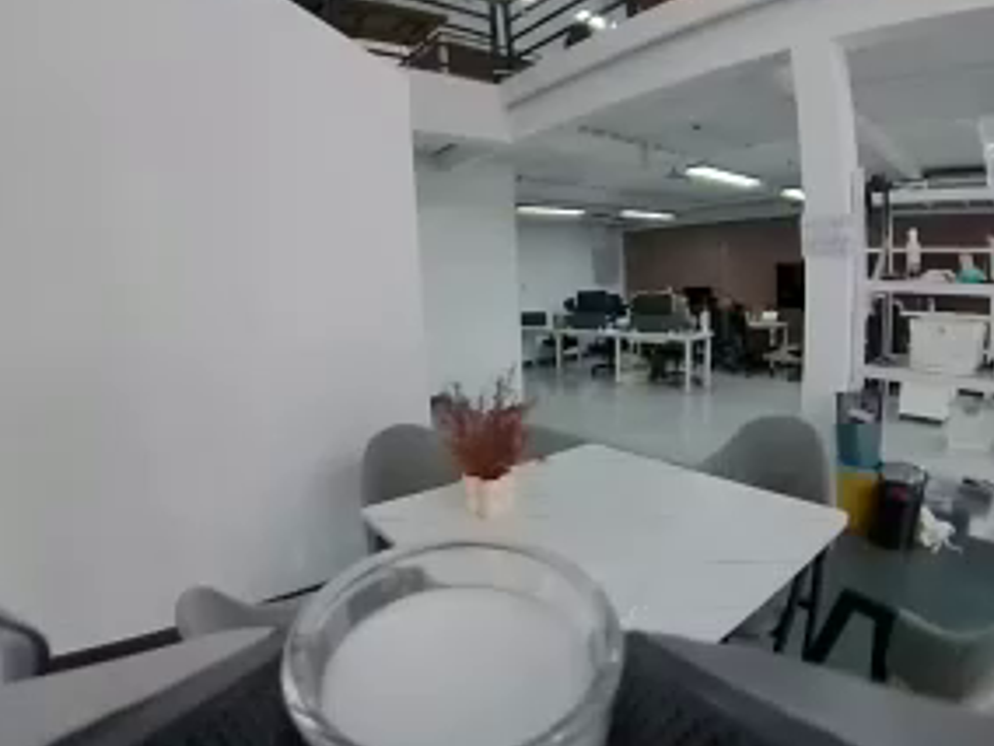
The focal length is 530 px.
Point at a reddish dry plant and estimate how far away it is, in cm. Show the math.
Position in the image: (488, 429)
Opposite edges: (445, 437), (528, 422)
Span in the image = √((528 − 445)² + (437 − 422)²) = 84 px
Physical span ≈ 15.9 cm
Depth = focal length × physical span / span in the image = 530 × 15.9 / 84 = 100.3 cm
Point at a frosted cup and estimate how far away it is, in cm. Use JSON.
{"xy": [449, 677], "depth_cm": 8.7}
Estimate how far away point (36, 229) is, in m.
1.074
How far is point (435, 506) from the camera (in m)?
1.066
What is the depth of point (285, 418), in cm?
161.9
